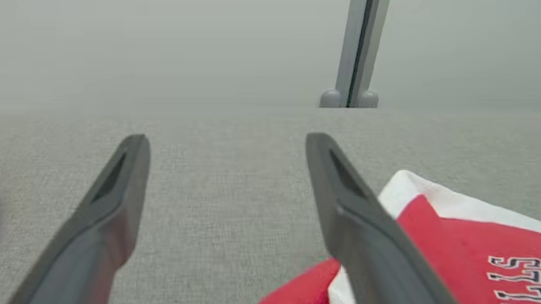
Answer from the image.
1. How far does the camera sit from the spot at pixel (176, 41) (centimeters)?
The spot at pixel (176, 41) sits about 69.6 cm away.
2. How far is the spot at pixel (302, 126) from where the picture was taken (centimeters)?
Somewhere near 41.1 cm.
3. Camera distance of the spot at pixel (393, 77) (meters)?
Looks like 0.787 m.
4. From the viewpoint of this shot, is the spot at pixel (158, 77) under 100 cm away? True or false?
True.
